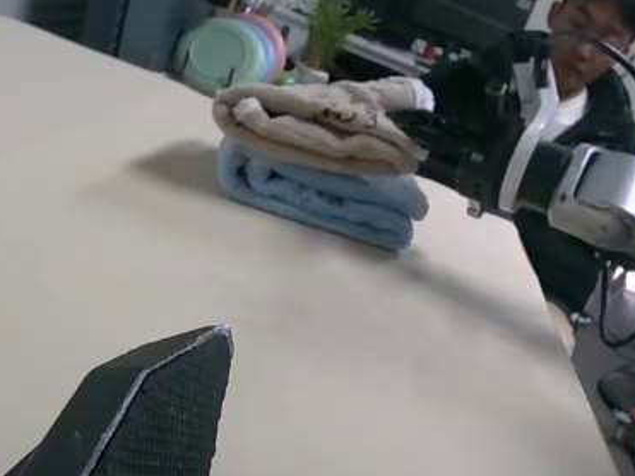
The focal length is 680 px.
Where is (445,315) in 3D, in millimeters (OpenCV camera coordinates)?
(83, 50, 427)

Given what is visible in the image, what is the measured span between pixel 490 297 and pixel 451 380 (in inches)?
5.97

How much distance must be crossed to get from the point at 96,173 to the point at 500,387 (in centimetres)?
28.7

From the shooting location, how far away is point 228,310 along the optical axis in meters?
0.340

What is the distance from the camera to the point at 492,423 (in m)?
0.321

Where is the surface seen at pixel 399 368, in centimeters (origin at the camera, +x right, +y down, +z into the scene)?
(4.2, 6.8, 34.2)

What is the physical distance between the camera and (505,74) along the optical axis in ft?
1.550

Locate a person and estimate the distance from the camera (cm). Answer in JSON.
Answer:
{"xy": [601, 5], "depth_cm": 100.8}

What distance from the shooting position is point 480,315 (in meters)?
0.447

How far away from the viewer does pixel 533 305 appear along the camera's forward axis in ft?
1.644

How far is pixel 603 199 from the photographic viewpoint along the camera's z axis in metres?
0.418

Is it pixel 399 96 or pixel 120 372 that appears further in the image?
pixel 399 96

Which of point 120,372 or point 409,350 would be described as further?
point 409,350

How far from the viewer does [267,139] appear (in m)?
0.484

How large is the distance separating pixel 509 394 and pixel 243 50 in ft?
3.804

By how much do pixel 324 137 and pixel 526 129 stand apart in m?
0.139

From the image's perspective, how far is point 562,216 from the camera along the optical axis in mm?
440

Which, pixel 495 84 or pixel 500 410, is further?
pixel 495 84
